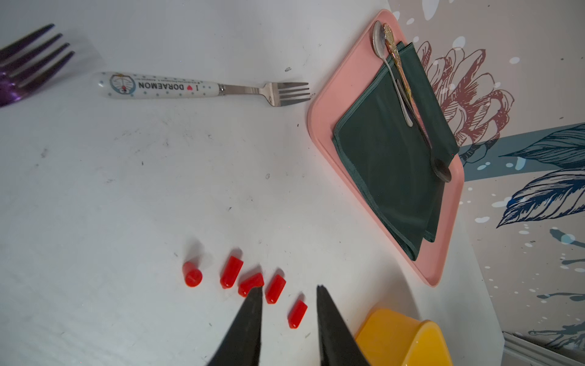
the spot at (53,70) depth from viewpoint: 125 mm.
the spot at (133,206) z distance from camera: 147 mm.
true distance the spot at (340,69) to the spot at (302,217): 178 mm.
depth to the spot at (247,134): 196 mm.
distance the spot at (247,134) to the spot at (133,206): 105 mm.
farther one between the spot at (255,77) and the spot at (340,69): The spot at (340,69).
